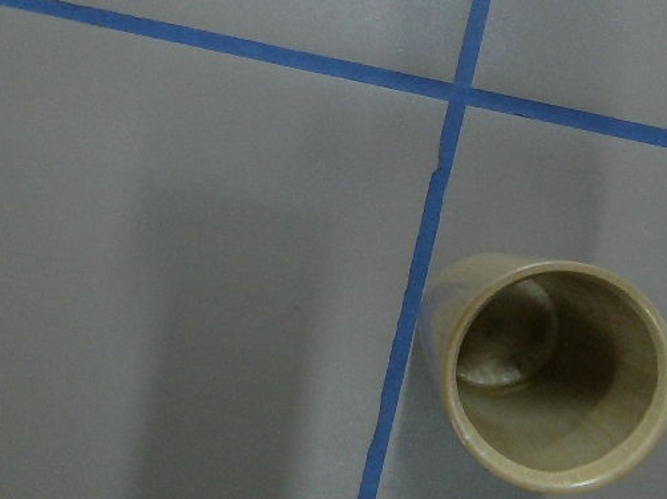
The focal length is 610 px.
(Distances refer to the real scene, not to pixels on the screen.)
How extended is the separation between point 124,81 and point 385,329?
0.672ft

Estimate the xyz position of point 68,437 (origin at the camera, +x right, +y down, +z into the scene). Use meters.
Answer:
(-0.152, 0.108, 0.361)

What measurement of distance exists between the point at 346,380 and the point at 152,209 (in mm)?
147

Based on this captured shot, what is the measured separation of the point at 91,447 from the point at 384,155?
23.6 cm

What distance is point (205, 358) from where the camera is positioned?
1.159 feet

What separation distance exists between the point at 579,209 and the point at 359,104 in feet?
0.445

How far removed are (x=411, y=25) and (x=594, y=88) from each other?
107 millimetres

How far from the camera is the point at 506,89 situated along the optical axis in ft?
1.101

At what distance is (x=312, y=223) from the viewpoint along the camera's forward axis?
0.346 m

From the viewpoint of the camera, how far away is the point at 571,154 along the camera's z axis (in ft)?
1.095

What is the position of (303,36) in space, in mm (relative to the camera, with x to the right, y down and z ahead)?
(-17, -120, 343)

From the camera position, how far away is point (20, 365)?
36.2 centimetres

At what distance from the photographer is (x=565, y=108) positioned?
33.3 cm

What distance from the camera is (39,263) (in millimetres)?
359

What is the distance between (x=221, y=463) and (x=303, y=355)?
7.8 cm

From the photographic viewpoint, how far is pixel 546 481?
22.2 centimetres

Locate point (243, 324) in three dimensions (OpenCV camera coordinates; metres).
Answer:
(-0.051, 0.042, 0.351)

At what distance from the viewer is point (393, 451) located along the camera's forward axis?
1.137 feet
